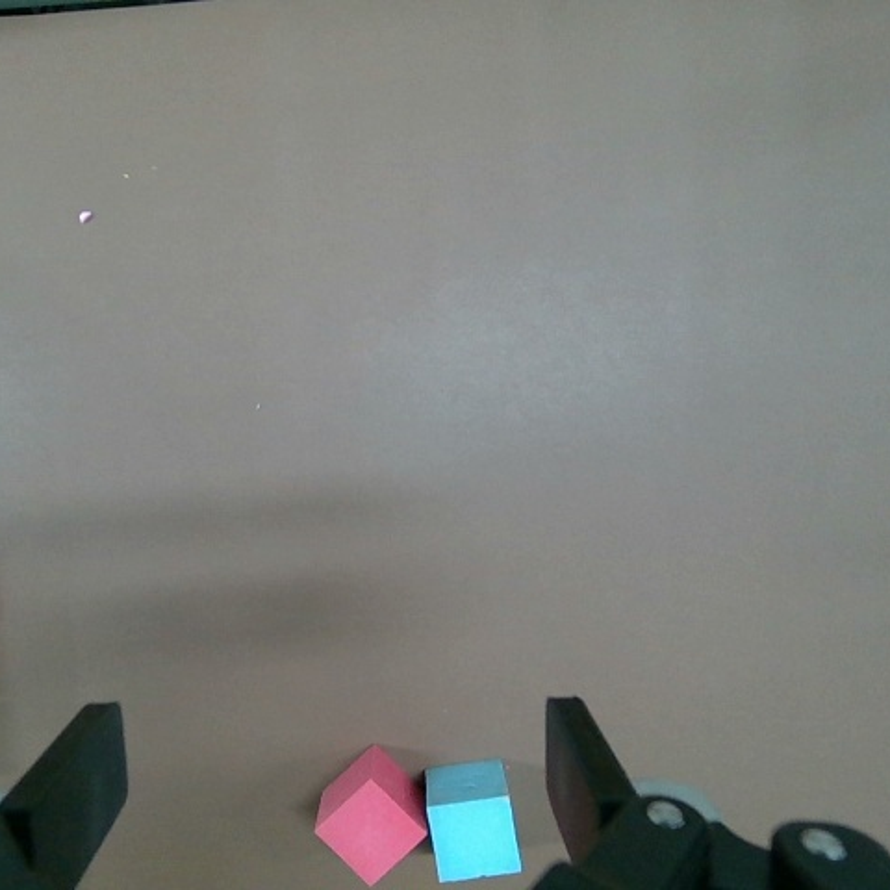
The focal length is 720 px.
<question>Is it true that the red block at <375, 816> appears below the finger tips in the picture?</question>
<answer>Yes.</answer>
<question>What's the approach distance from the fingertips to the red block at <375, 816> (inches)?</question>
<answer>About 13.0 inches.</answer>
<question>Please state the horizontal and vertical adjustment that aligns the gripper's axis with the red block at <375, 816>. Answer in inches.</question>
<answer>Aligning the claw with the red block at <375, 816> in gripper coordinates takes 0.3 inches right and 9.8 inches down.</answer>
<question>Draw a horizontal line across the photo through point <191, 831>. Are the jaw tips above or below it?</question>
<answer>In the photo, the jaw tips are above point <191, 831>.</answer>
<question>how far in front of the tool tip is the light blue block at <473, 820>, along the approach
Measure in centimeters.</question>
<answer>It's 33.0 centimeters.</answer>
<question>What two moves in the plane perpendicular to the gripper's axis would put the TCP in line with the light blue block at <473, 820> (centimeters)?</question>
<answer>It's 7.9 centimeters right and 25.3 centimeters down in the gripper's frame.</answer>
